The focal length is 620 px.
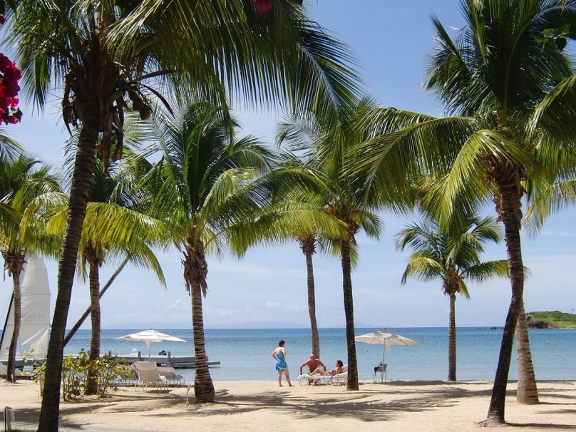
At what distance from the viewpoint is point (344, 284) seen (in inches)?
693

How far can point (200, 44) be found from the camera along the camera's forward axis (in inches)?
249

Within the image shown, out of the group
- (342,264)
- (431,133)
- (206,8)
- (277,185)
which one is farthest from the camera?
(342,264)

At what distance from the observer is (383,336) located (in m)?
24.0

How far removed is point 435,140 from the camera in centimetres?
1023

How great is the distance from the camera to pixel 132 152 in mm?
16788

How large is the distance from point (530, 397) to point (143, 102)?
9098 mm

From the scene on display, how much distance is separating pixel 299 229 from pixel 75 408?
6.33 metres

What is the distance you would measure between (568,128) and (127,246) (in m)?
9.26

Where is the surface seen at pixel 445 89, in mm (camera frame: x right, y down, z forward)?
(2963, -2385, 11696)

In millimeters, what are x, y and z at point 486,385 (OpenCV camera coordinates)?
(6155, 5248, 19216)

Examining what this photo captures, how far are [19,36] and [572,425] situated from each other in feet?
32.1

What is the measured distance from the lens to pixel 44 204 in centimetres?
1609

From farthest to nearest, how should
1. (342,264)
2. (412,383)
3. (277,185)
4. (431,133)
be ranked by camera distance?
(412,383), (342,264), (277,185), (431,133)

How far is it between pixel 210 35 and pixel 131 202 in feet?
38.5

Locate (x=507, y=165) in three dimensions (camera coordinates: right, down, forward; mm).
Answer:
(3638, -831, 10248)

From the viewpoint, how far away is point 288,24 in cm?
624

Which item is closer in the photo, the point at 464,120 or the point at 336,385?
the point at 464,120

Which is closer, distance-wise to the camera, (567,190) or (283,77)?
(283,77)

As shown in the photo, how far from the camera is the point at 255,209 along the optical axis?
47.0 ft

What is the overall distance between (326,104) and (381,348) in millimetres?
74285

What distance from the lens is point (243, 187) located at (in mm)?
14096

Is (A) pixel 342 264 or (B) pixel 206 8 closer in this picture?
(B) pixel 206 8
